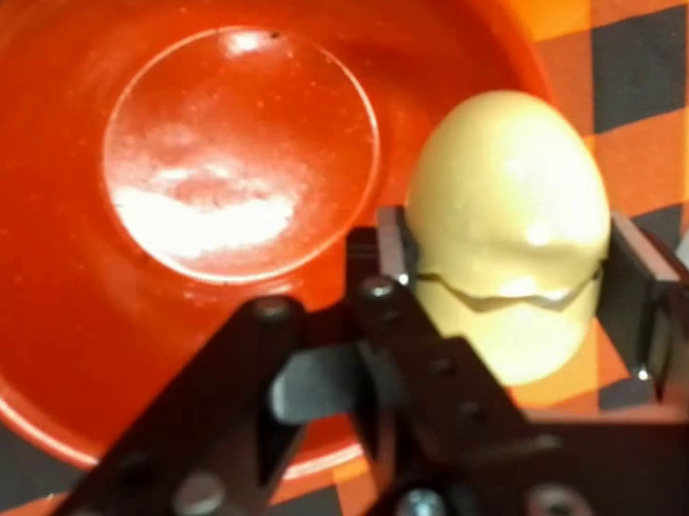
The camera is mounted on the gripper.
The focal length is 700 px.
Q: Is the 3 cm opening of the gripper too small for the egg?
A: yes
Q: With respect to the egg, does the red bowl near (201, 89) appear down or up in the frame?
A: up
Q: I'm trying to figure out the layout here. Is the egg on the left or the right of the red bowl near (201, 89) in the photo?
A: right
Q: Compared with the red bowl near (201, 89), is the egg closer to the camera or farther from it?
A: closer
